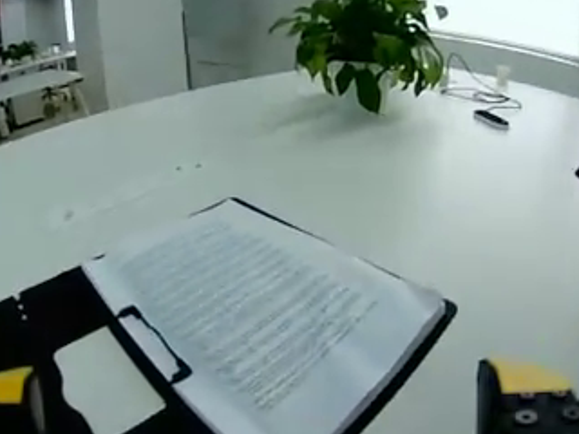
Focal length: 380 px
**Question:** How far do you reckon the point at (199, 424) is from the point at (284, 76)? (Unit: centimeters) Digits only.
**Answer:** 133

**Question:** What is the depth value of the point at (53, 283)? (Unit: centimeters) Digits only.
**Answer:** 35

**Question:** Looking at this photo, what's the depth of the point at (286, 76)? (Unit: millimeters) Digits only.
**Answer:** 1371

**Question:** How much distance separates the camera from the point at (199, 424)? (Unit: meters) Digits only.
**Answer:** 0.23

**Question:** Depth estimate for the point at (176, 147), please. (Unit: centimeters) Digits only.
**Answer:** 70

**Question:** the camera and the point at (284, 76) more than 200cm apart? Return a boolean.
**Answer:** False

